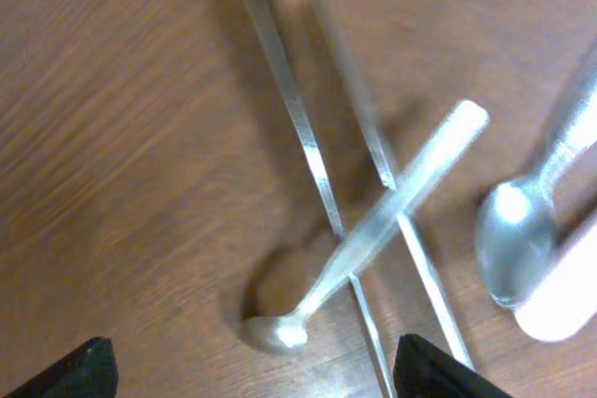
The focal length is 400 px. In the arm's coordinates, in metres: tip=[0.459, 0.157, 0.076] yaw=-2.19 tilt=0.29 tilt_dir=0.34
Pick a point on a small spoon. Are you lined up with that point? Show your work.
Small spoon: at (275, 331)
Spot straight below the gripper: (302, 240)
Gap right in the image ≈ -0.011 m
Gap up in the image ≈ -0.046 m
Image right, in the arm's axes = (cos(yaw), sin(yaw)) = (cos(-2.19), sin(-2.19)) = (-0.580, -0.814)
Image up, in the arm's axes = (-sin(yaw), cos(yaw)) = (0.814, -0.580)
Move = gap right * image right + gap up * image up = -0.011 * (-0.580, -0.814) + (-0.046) * (0.814, -0.580) = (-0.031, 0.036) m
Target = tip + move = (0.459, 0.157) + (-0.031, 0.036) = (0.428, 0.193) m
Distance to move = sqrt((-0.031)^2 + 0.036^2) = 0.048 m
Lined up (within 0.02 m)? 0.048 >= 0.02, so no
